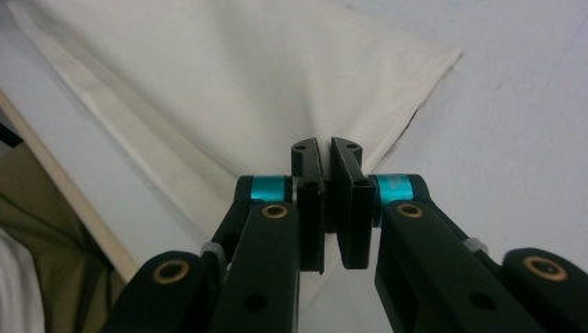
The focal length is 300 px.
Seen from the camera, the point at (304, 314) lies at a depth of 4.8in.
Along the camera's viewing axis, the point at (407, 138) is 6.9in out.
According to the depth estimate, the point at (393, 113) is 7.2in from the camera.
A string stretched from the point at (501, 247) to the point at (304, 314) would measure 3.7in.
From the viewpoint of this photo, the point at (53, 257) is 10.0in away.
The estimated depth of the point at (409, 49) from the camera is 8.5in.
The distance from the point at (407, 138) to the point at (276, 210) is 4.9in.
